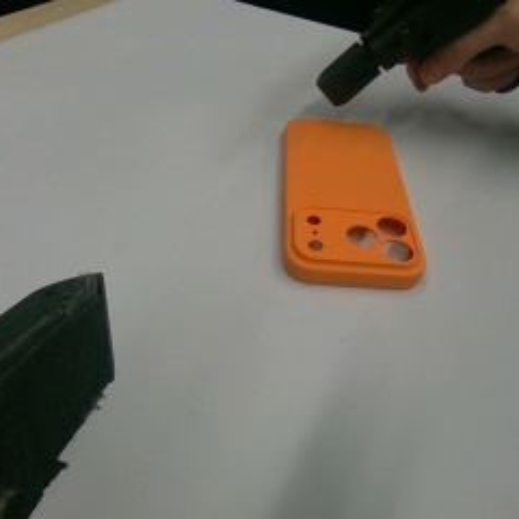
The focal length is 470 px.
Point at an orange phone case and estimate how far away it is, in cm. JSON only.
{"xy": [351, 238], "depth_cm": 25.8}
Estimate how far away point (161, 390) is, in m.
0.19
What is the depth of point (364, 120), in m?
0.37
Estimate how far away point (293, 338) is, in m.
0.22
